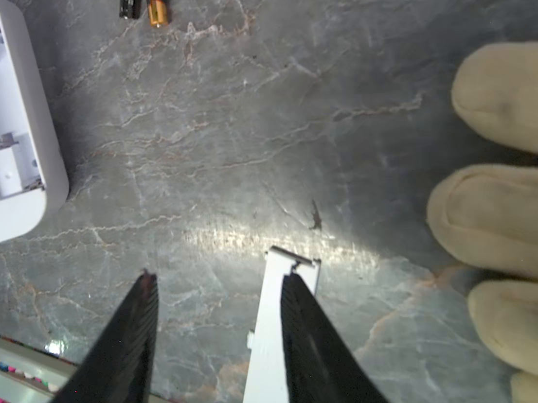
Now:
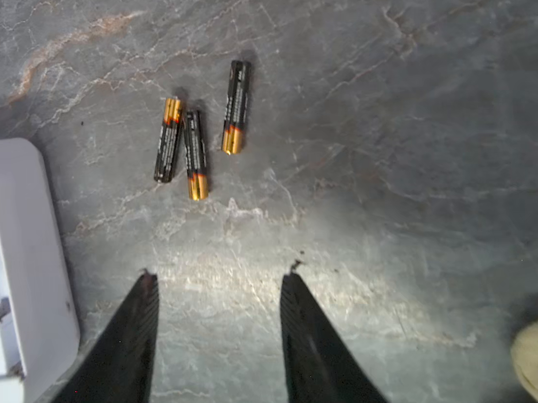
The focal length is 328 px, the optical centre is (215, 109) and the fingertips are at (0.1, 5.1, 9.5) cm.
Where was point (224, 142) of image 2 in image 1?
out of view
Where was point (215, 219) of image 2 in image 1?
[176, 47]
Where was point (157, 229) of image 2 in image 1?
[128, 71]
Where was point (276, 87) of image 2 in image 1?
out of view
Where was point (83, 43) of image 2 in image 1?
out of view
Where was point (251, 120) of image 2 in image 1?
out of view
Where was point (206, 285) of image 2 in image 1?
[175, 112]
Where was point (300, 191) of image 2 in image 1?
out of view
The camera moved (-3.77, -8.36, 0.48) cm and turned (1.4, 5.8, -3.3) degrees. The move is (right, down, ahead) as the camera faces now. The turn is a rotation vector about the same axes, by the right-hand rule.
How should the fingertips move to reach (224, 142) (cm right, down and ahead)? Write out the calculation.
In image 1: out of view, so can't triangulate
Estimated depth: about 16.5 cm
Right of the camera: about 0.4 cm
Down from the camera: about 1.5 cm
Offset = (right, down, depth) - fingertips = (0.4, 1.5, 16.5) - (0.1, 5.1, 9.5) = (0.3, -3.6, 7.0) cm
If I closed now, would that point be between the fingertips? no
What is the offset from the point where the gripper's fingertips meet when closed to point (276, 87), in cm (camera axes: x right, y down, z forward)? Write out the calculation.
In image 1: out of view, so can't triangulate
Estimated depth: about 16.2 cm
Right of the camera = (x - centre x) * depth / focal length = (276 - 215) * 16.2 / 328 = 3.0 cm
Down from the camera = (y - centre y) * depth / focal length = (87 - 109) * 16.2 / 328 = -1.1 cm
Offset = (right, down, depth) - fingertips = (3.0, -1.1, 16.2) - (0.1, 5.1, 9.5) = (2.9, -6.2, 6.7) cm
If I closed now, would that point be between the fingertips? no
